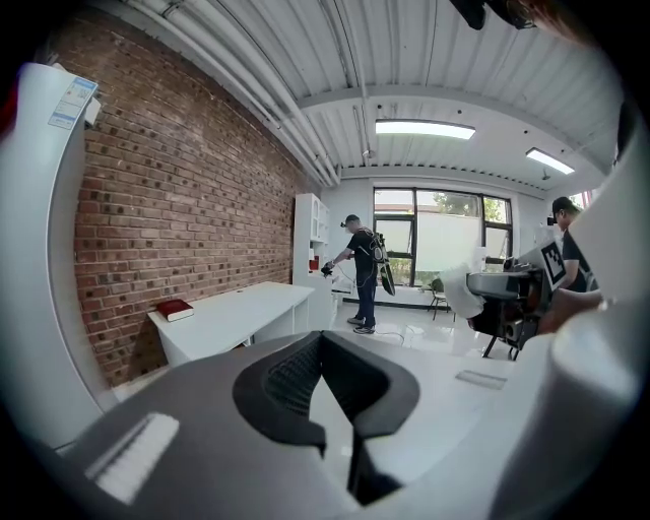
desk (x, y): (238, 313)
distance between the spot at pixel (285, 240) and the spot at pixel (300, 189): 0.94 m
